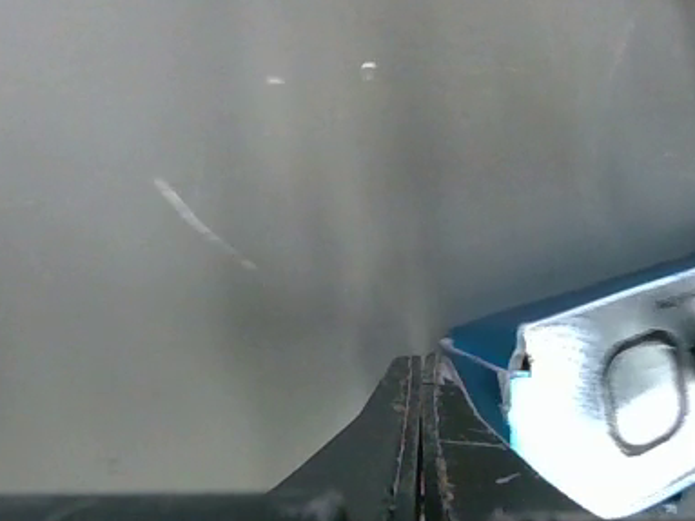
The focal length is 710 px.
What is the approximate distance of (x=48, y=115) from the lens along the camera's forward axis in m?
0.140

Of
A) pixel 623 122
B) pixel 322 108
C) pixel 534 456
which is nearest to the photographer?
pixel 534 456

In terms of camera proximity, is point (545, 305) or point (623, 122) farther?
point (623, 122)

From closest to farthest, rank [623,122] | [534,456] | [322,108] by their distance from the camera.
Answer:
[534,456], [322,108], [623,122]

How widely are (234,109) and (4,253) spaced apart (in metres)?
0.052

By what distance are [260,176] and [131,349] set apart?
0.044 metres

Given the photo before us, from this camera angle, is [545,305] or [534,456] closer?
[534,456]

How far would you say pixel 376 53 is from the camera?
159 mm

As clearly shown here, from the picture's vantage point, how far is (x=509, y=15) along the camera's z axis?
16.9 cm

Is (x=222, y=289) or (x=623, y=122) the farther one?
(x=623, y=122)

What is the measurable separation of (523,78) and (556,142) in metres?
0.018

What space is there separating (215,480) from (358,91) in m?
0.090

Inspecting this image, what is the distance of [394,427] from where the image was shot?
103mm

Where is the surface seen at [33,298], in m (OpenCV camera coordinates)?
(-0.060, 0.007, 0.141)

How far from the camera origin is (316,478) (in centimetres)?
8.5

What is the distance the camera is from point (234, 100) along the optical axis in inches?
5.93

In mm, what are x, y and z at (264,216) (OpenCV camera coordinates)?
(-17, -9, 154)

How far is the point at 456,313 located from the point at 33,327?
0.297 feet

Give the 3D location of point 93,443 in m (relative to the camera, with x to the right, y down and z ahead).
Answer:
(-0.051, 0.037, 0.146)

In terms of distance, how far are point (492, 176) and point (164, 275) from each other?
0.258 feet

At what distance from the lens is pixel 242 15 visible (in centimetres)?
15.0

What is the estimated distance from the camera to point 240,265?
0.153 meters

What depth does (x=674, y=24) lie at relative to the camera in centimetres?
18.4
